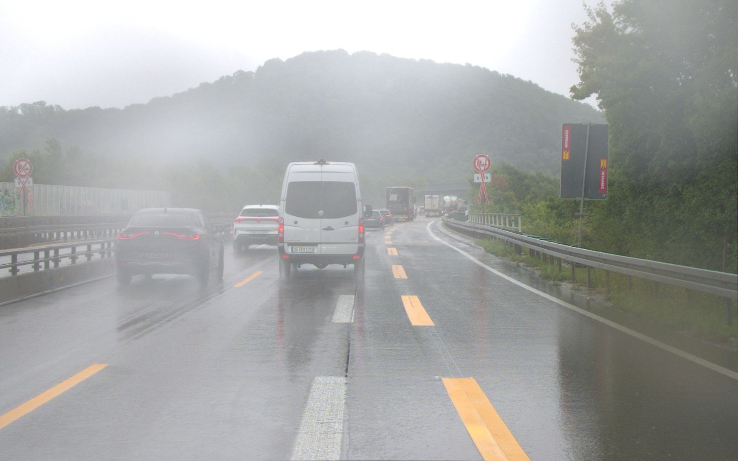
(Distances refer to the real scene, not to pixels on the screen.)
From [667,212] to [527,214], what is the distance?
1515 centimetres

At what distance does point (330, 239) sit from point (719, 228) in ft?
30.7

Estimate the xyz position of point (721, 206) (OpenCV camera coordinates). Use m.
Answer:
(8.33, -0.44, 30.91)

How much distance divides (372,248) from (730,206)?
8.52 meters

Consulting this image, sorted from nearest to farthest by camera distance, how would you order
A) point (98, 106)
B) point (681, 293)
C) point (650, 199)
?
point (681, 293) → point (650, 199) → point (98, 106)

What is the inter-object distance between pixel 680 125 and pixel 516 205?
20.8 meters

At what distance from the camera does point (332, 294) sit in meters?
28.9

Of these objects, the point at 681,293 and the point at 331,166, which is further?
the point at 331,166

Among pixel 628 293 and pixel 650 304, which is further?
pixel 628 293

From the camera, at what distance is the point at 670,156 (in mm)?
35698

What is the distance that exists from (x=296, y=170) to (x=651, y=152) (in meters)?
14.8

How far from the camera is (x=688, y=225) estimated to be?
35.2 meters

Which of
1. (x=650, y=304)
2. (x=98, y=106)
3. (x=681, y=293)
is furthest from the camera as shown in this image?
(x=98, y=106)

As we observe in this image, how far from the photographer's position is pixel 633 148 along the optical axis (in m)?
39.9

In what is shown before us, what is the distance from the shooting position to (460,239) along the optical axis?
54.1m

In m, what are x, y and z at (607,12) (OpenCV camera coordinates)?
(7.40, -6.51, 40.42)

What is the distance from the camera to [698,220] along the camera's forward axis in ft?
106

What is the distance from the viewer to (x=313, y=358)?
94.3ft

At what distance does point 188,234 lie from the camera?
25148mm

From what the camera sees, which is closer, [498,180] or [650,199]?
[650,199]

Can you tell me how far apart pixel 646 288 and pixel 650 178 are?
1845 cm

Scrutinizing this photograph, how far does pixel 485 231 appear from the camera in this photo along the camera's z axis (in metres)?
54.0

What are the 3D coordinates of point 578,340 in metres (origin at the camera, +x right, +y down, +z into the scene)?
(8.59, 4.60, 53.36)
